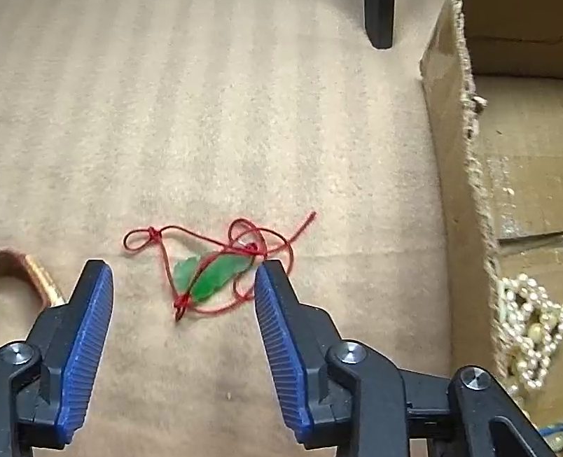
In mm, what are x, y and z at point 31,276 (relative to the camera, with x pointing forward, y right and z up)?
(146, -95, -21)

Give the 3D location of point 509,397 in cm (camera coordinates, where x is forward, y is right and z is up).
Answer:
(7.6, 4.9, -3.6)

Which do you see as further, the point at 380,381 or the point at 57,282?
the point at 57,282

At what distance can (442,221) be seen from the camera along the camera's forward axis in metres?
0.168

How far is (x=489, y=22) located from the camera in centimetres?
15.1

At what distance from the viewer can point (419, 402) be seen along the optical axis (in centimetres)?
8.1

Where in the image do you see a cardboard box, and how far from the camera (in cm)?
(464, 141), 11.2 cm

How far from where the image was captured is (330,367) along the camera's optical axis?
0.278ft

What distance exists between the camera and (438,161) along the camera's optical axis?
0.172 meters

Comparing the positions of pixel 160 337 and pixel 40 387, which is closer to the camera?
pixel 40 387

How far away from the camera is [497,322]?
97mm

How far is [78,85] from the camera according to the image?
18.7 cm

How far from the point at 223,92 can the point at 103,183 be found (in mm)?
67

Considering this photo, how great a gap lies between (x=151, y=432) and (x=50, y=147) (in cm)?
13.5

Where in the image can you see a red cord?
(213, 275)

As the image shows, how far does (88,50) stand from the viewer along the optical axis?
0.193 meters

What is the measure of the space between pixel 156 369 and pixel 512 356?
0.137m

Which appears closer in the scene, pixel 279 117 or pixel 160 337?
pixel 160 337

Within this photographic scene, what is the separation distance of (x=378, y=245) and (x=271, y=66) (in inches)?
3.71
